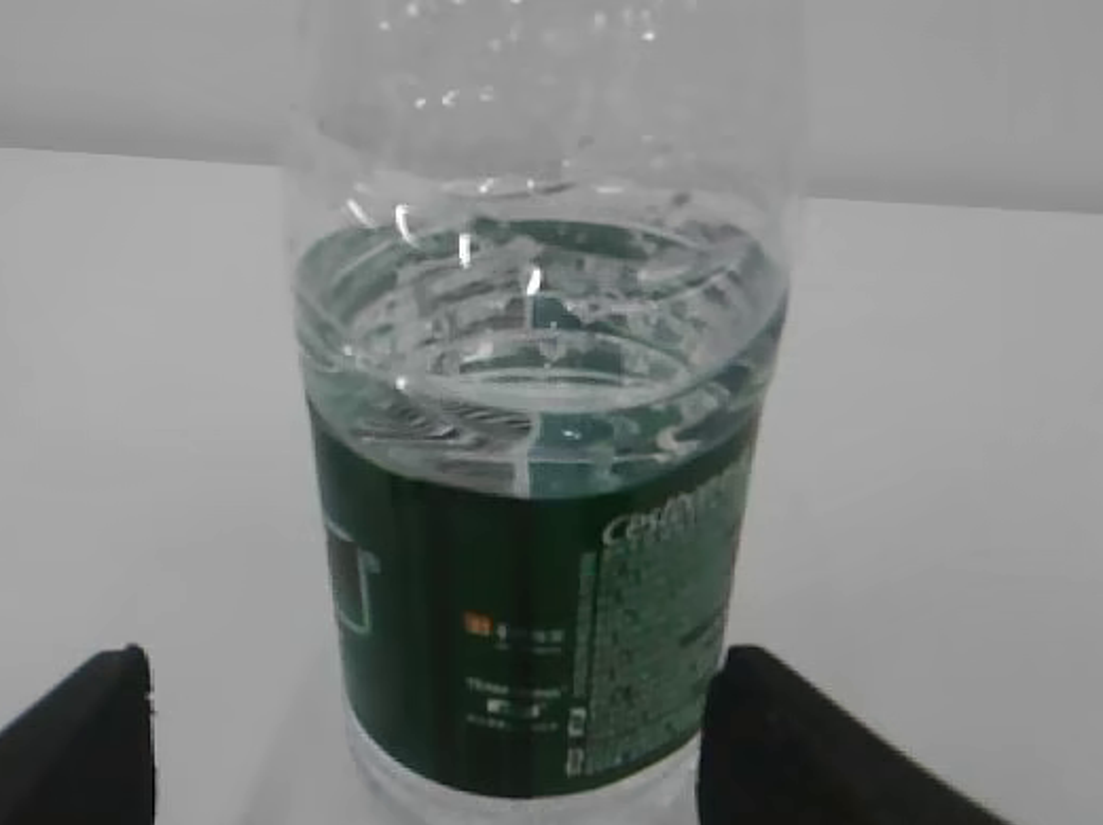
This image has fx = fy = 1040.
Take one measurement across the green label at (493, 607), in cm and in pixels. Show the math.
Actual size ≈ 5.2 cm
Opposite edges: (335, 604), (724, 613)
Size in the image = √((724 - 335)² + (613 - 604)²) = 389 px
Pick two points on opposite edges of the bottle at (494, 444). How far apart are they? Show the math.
Actual size ≈ 5.3 cm
Opposite edges: (314, 444), (752, 444)
Size in the image = 752 - 314 = 438 px
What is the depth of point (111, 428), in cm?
26.8
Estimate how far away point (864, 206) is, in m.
0.361
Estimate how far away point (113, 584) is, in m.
0.221
